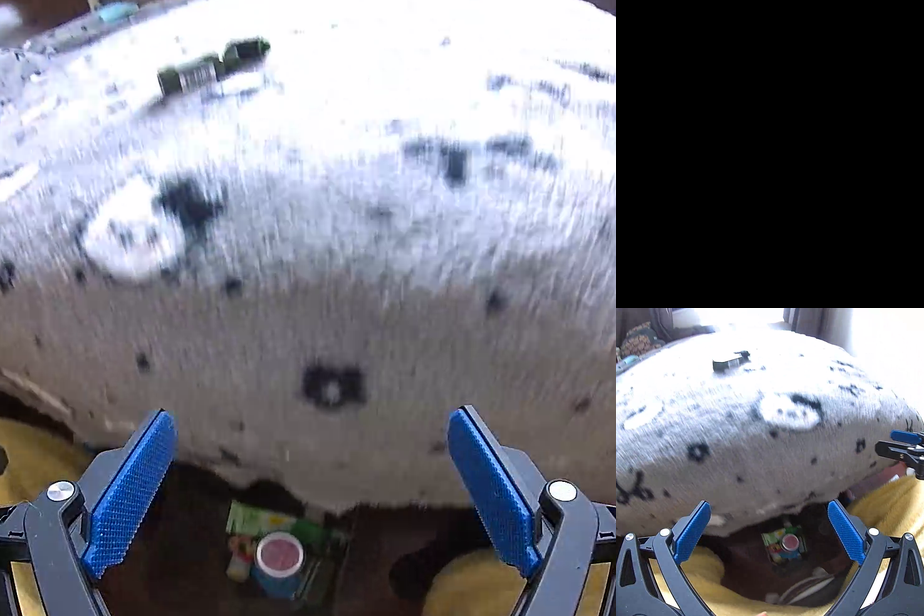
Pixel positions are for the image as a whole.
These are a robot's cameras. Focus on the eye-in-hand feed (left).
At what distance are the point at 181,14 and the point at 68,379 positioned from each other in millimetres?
970

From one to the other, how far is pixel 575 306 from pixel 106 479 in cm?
16.3

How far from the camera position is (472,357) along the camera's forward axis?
0.140 meters

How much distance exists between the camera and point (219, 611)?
42.5cm

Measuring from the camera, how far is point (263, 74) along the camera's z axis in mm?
297

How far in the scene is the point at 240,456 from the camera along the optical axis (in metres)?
0.242

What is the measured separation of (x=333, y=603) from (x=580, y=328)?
506 mm

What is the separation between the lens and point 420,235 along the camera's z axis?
0.491ft

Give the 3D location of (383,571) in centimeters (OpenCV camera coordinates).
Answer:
(10.5, 36.6, 44.0)

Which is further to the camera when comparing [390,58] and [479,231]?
[390,58]

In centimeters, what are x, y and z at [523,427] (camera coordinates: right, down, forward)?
(9.6, 5.3, 14.8)

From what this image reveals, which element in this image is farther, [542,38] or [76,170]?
[542,38]

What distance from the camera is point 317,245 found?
0.517 ft

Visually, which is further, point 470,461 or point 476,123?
point 476,123

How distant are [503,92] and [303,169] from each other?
0.169m

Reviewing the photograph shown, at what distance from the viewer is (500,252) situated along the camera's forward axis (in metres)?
0.137

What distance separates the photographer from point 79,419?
0.947 ft
